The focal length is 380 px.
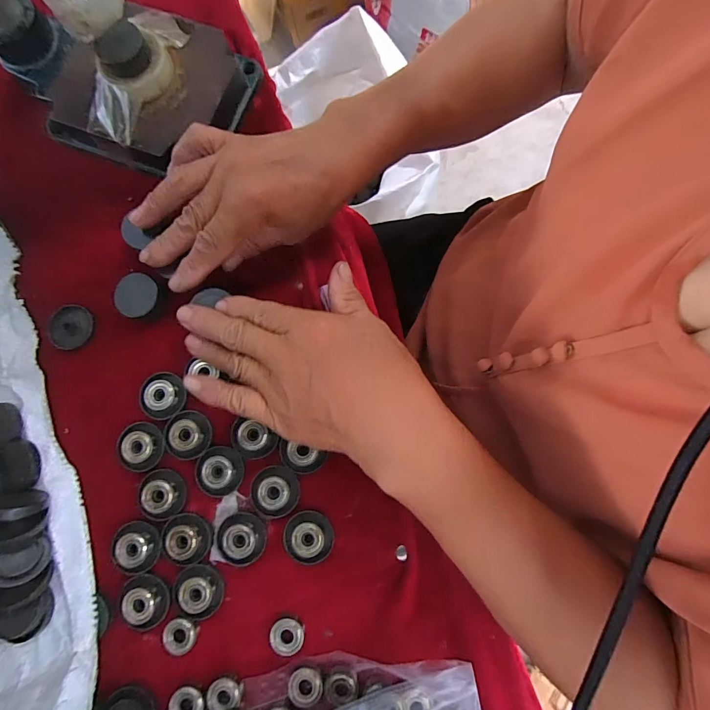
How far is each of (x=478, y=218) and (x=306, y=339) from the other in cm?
24.1

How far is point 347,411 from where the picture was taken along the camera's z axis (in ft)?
0.638

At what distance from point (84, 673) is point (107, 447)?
0.134 meters

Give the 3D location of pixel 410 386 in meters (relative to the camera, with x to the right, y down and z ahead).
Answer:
(0.029, 0.017, 0.200)

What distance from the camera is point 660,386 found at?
169 millimetres

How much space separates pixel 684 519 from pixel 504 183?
44.38 inches

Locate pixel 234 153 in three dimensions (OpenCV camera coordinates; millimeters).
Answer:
(-75, -127, 239)

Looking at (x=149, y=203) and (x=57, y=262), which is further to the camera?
(x=57, y=262)

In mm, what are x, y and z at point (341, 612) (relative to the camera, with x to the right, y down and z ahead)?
(-9, 164, 242)

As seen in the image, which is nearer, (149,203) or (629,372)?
(629,372)

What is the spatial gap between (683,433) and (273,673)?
26.6 centimetres

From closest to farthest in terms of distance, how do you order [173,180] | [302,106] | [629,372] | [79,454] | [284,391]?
[629,372] < [284,391] < [173,180] < [79,454] < [302,106]

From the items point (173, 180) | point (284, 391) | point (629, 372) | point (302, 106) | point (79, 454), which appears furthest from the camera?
point (302, 106)

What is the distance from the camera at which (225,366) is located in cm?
24.6

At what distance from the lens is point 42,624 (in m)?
0.244

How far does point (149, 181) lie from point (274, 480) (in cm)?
24.7

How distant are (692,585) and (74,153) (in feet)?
1.568

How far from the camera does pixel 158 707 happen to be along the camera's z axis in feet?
0.791

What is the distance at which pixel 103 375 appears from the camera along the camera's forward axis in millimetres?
277

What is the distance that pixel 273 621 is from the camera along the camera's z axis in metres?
0.245

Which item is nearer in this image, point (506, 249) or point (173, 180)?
point (173, 180)

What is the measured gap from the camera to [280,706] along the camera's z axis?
0.777 feet

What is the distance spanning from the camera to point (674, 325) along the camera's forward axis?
172 mm
